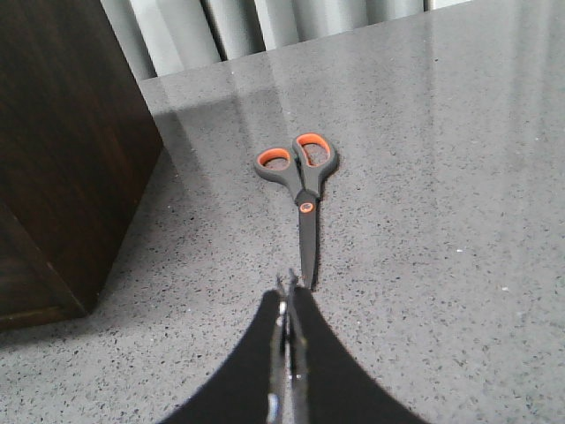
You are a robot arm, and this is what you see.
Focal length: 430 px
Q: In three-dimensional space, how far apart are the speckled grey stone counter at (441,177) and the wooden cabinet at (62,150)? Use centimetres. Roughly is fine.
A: roughly 29 centimetres
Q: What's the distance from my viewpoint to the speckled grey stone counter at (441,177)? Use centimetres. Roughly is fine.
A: roughly 35 centimetres
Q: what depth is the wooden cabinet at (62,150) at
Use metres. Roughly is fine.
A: roughly 0.31 metres
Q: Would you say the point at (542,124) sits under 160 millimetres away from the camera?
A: no
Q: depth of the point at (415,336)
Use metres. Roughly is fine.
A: roughly 0.25 metres
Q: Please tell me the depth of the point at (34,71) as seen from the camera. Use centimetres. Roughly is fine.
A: roughly 30 centimetres
